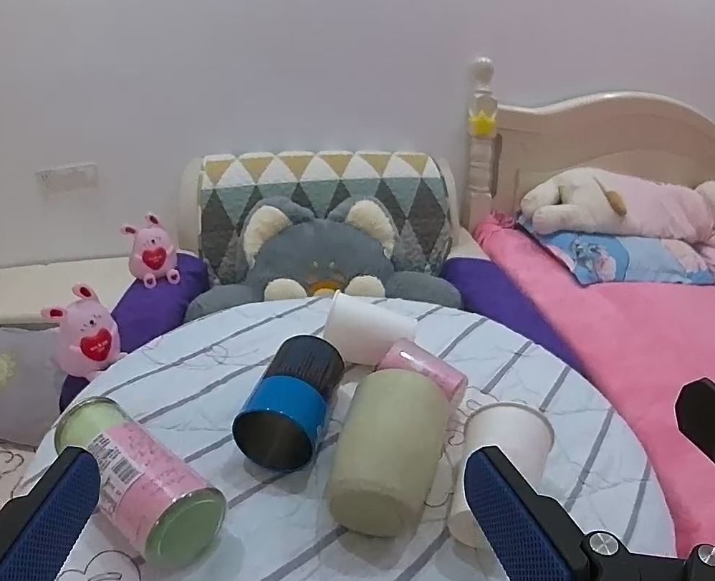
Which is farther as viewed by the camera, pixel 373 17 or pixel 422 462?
pixel 373 17

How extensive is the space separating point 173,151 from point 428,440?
1.20 metres

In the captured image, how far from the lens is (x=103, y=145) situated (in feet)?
3.77

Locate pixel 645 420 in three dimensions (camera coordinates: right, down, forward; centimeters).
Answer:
(48.3, 19.5, 58.9)

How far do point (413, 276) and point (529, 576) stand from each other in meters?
0.96

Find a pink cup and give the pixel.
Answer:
(426, 363)

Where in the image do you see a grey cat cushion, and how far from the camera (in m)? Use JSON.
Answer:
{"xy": [326, 261], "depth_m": 0.998}

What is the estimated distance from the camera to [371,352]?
1.389ft

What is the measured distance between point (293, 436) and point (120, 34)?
1.27 meters

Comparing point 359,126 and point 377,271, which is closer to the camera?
point 377,271

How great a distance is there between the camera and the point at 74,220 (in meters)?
1.24

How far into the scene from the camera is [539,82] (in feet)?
3.92

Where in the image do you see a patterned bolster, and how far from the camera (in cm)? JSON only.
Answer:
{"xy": [326, 188], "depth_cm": 111.5}

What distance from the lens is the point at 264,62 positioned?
1108 mm

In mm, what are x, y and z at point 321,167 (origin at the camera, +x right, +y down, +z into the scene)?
(-89, -329, 1149)

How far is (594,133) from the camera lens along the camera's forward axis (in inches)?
48.70

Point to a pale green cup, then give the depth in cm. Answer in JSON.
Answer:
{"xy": [384, 453], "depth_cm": 26.4}

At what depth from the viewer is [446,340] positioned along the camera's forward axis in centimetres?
49.3

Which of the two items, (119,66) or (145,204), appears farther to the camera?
(145,204)

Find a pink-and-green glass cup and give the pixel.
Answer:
(145,483)

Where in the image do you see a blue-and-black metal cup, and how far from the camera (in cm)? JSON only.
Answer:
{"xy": [289, 400], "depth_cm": 30.9}

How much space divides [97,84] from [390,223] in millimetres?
958

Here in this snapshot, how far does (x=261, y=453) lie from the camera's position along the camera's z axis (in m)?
0.31
